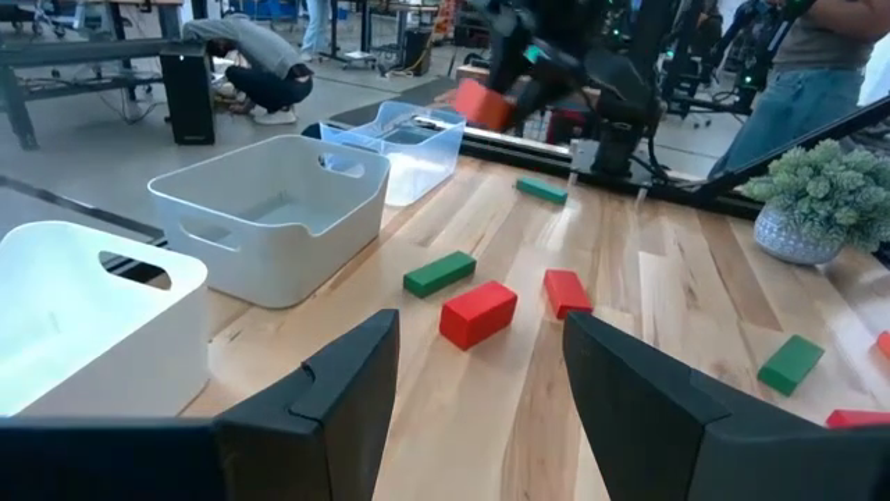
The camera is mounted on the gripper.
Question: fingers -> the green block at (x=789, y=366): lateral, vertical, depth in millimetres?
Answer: Right: 262 mm; down: 150 mm; forward: 209 mm.

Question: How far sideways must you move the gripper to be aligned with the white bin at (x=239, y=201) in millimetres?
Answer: Left: 222 mm.

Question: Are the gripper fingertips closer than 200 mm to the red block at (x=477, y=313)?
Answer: No.

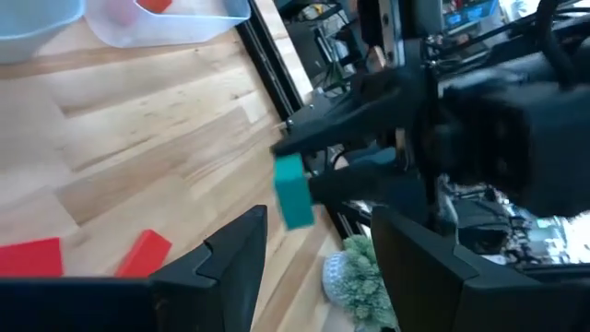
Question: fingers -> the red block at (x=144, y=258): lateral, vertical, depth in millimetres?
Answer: Left: 157 mm; down: 122 mm; forward: 140 mm.

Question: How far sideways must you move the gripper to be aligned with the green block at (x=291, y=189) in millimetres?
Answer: Left: 13 mm.

